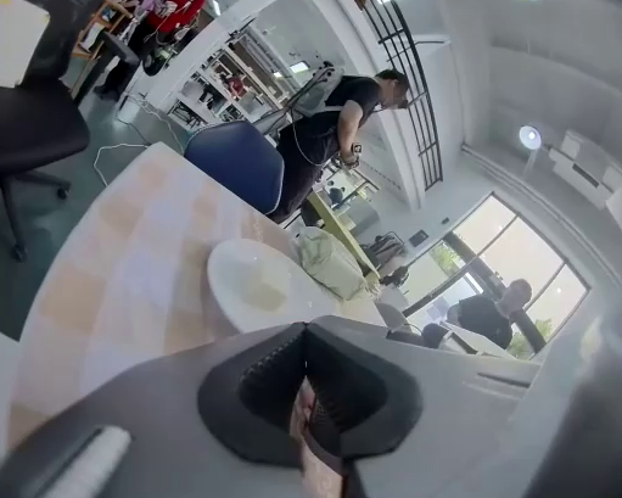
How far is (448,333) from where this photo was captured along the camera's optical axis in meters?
0.12

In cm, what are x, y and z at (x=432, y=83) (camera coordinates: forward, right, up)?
(230.1, 231.4, 303.7)

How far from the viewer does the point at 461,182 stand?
3859mm

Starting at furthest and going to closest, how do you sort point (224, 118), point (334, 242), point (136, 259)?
point (224, 118) → point (334, 242) → point (136, 259)

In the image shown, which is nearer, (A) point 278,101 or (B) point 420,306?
(A) point 278,101

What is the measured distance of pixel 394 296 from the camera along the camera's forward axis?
12.650 feet

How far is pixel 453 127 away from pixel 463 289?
3.70 m

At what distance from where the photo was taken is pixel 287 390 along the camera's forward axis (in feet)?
0.30

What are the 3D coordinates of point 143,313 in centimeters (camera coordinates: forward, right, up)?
(8.0, -9.4, -3.9)

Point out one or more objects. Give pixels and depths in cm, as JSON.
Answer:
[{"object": "plate", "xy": [253, 286], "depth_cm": 18.1}]

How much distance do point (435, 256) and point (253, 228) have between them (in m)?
4.78

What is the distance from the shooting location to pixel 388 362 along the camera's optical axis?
0.06 m

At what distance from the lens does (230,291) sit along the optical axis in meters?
0.15

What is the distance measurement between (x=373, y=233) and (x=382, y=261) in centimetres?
92.2

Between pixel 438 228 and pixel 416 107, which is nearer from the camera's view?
pixel 416 107

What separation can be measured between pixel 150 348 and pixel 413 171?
14.747ft

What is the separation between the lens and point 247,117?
2023mm

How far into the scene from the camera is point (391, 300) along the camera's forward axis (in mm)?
3865
